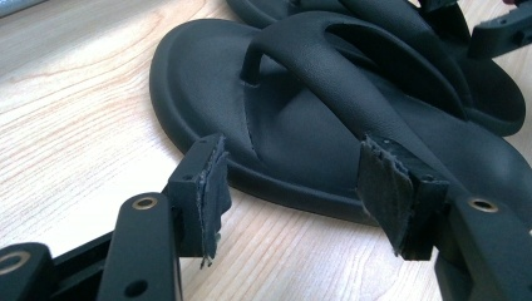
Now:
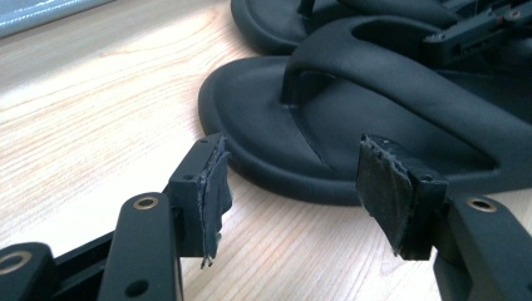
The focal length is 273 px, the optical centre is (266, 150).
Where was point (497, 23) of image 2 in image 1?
moved
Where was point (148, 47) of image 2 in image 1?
[76, 65]
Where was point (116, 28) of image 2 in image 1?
[31, 43]
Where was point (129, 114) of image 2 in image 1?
[53, 155]
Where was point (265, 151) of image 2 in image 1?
hidden
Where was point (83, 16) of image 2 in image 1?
out of view
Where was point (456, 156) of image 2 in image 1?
hidden
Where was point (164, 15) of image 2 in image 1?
[95, 23]
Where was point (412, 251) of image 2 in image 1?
on the gripper
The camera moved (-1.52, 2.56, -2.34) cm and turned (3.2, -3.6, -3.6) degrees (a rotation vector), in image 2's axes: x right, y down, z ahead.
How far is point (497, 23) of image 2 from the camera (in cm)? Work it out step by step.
Same point in image 1: it moved, so can't triangulate
Estimated depth ≈ 16.5 cm
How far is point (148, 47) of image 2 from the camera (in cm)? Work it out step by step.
Same point in image 1: (76, 65)
Lens distortion: small
Corrected for the turn = (76, 65) rotated by (-3.2, 3.6, 3.6) degrees = (108, 74)
Parallax in x = 108 - 148 = -40 px
Pixels from centre = 108 - 266 = -158 px
Depth = (focal length · move right - pixels from centre · move ahead) / parallax = (273 · (-1.52) - (-158) · (-2.34)) / (-40) = (-414.96 - 369.72) / (-40) = -784.68 / (-40) = 19.6 cm
